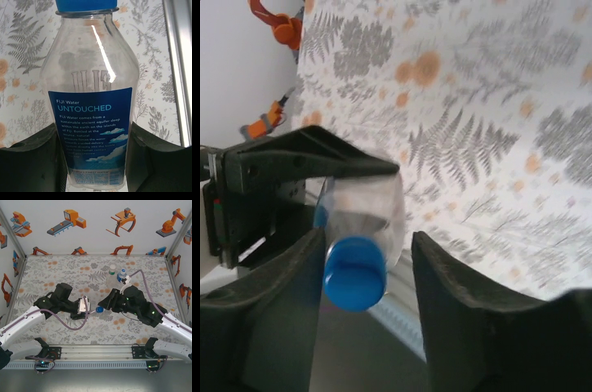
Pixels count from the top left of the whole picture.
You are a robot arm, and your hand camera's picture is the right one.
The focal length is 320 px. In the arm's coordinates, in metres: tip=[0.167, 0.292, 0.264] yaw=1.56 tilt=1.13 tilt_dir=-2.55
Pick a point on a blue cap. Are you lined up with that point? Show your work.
Blue cap: at (355, 272)
Spot straight below the gripper: (567, 209)
Offset right in the picture ≈ -0.002 m
Offset up in the picture ≈ -0.017 m
Picture right, in the arm's axes = (cos(yaw), sin(yaw)) = (cos(1.56), sin(1.56)) = (0.011, 1.000)
Picture up, in the arm's axes = (-sin(yaw), cos(yaw)) = (-1.000, 0.011)
Move = offset right × picture right + offset up × picture up = -0.002 × (0.011, 1.000) + (-0.017) × (-1.000, 0.011) = (0.017, -0.002) m
Goal = tip + move = (0.167, 0.292) + (0.017, -0.002) = (0.184, 0.290) m
Length of the move = √(0.017² + (-0.002)²) = 0.017 m
Lined up (within 0.02 m)? 0.017 < 0.02, so yes
